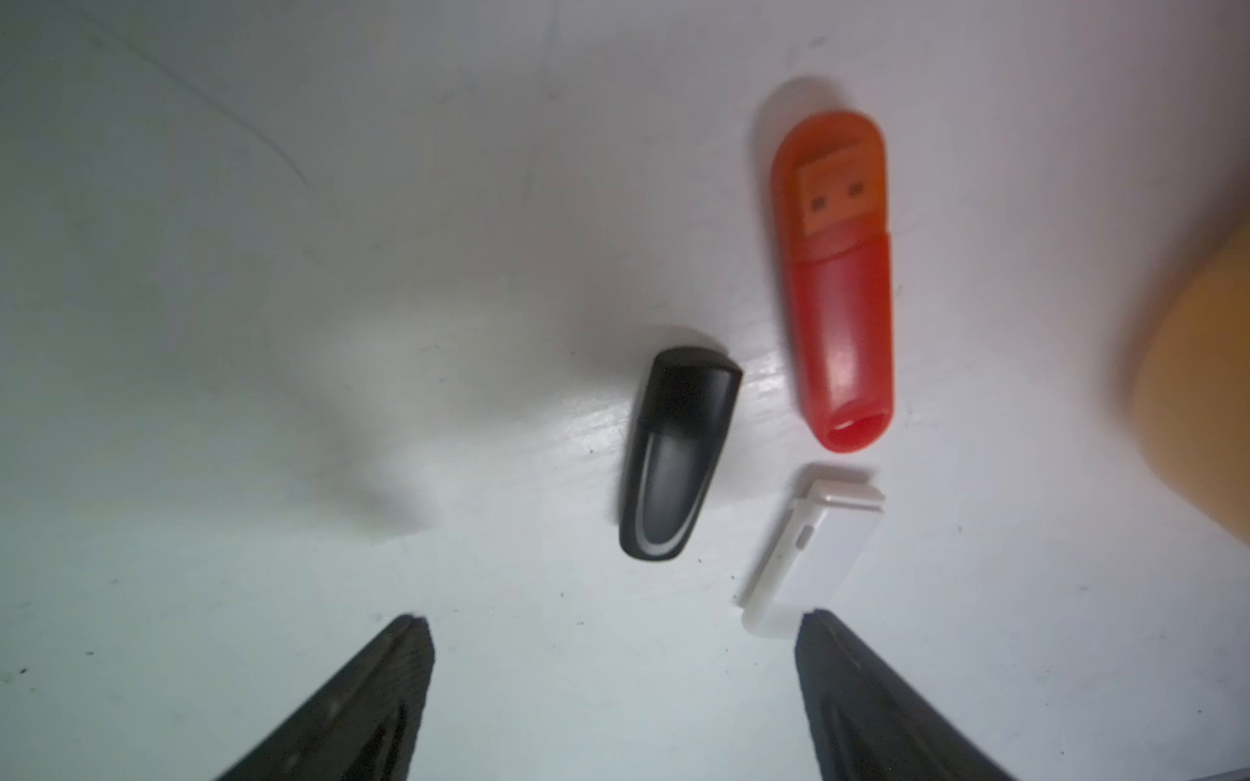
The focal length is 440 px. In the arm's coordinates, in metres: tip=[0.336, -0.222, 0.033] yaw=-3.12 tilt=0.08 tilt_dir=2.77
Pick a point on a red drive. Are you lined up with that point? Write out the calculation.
Red drive: pixel (827, 185)
Going straight down, the gripper lands at: (613, 544)
Gap right in the image ≈ 0.035 m
Gap up in the image ≈ 0.082 m
Image right, in the arm's axes = (cos(yaw), sin(yaw)) = (cos(-3.12), sin(-3.12)) = (-1.000, -0.022)
Image up, in the arm's axes = (-sin(yaw), cos(yaw)) = (0.022, -1.000)
Move = gap right × image right + gap up × image up = 0.035 × (-1.000, -0.022) + 0.082 × (0.022, -1.000) = (-0.033, -0.083) m
Goal = tip + move = (0.336, -0.222) + (-0.033, -0.083) = (0.303, -0.305) m
Distance to move = √((-0.033)² + (-0.083)²) = 0.089 m
Lined up (within 0.02 m)? 0.089 ≥ 0.02, so no
